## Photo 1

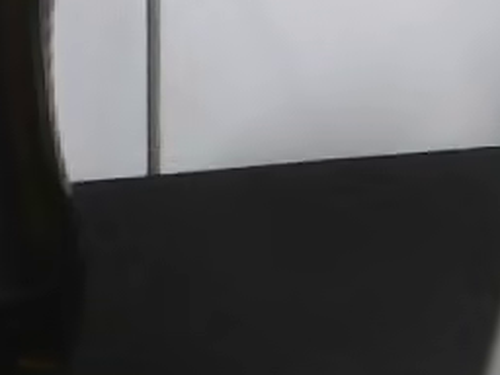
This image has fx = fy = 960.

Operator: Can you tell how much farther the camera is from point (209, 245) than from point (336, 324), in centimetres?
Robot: ~3.6 cm
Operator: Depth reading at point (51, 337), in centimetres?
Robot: ~20.0 cm
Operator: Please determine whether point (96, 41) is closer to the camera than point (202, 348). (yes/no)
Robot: No
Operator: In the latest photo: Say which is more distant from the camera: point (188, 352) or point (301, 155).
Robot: Point (301, 155)
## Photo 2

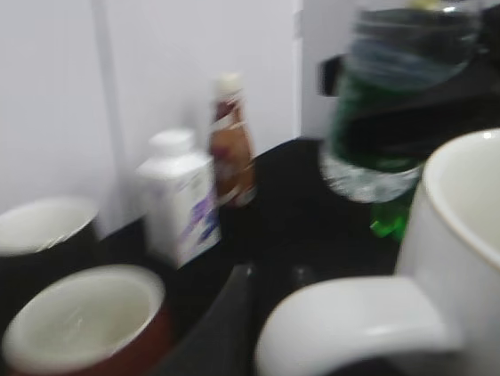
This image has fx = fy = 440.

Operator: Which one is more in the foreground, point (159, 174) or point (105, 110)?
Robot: Point (159, 174)
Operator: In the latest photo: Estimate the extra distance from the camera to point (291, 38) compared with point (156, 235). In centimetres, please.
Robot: ~31.6 cm
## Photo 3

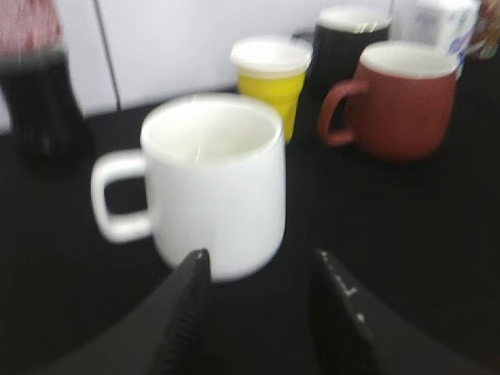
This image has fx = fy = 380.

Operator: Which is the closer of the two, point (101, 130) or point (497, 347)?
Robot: Point (497, 347)
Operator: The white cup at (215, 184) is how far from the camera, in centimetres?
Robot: ~20.3 cm
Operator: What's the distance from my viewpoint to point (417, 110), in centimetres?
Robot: ~30.9 cm
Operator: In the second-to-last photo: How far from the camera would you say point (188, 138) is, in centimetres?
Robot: ~43.6 cm
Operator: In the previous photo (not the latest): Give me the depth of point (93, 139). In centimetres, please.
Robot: ~47.0 cm
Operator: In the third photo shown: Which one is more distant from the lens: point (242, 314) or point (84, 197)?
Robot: Point (84, 197)
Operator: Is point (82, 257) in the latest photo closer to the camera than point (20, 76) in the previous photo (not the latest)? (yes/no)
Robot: Yes
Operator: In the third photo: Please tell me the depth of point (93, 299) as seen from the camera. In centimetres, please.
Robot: ~21.7 cm
